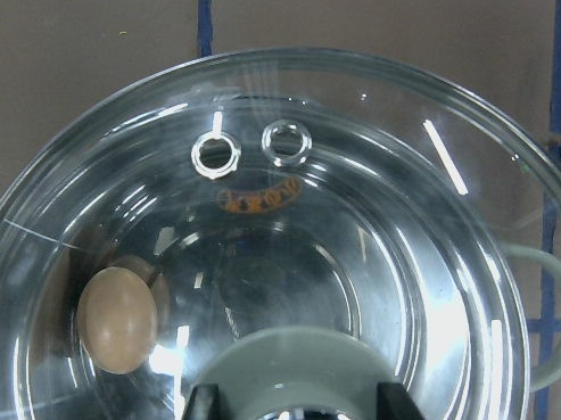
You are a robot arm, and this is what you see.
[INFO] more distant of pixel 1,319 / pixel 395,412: pixel 1,319
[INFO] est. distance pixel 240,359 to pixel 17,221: 3.9 inches
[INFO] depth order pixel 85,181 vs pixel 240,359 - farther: pixel 85,181
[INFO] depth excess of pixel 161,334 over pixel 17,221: 2.9 inches
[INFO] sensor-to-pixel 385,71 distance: 7.4 inches
